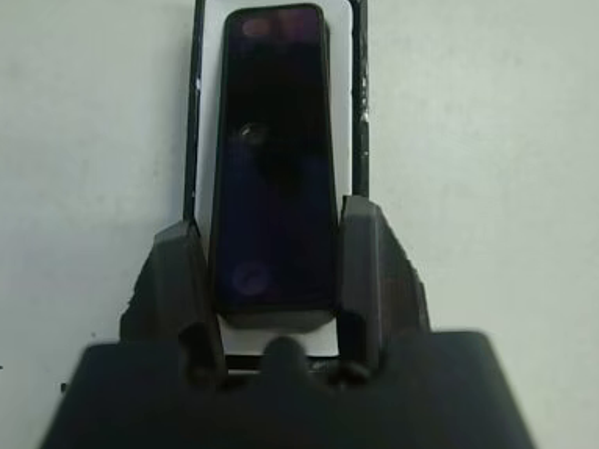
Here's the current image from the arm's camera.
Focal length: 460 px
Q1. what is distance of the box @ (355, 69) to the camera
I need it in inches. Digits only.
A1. 5.3

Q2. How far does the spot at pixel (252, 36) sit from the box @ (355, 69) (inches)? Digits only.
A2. 1.2

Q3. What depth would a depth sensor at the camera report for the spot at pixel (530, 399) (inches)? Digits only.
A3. 5.9

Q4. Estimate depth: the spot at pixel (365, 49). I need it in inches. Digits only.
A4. 5.4

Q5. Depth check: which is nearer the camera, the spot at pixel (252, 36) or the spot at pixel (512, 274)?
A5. spot at pixel (252, 36)

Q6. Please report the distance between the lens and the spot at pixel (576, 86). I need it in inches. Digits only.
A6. 6.8

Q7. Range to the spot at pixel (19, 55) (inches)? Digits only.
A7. 5.7

